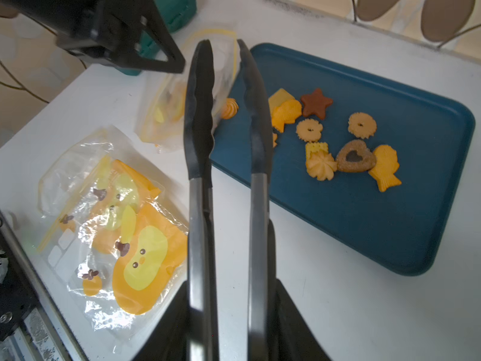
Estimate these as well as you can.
1. how far till the fingertips are even with the tray located at 390,224
[centimetres]
15.6
2. What is the current distance between the fingertips and the orange fish cookie located at 382,172, in centimetres?
29.8
3. How far left or right should I steer the arm to line up with the tray located at 390,224, in centimetres? Use signs: + is right.
21.8
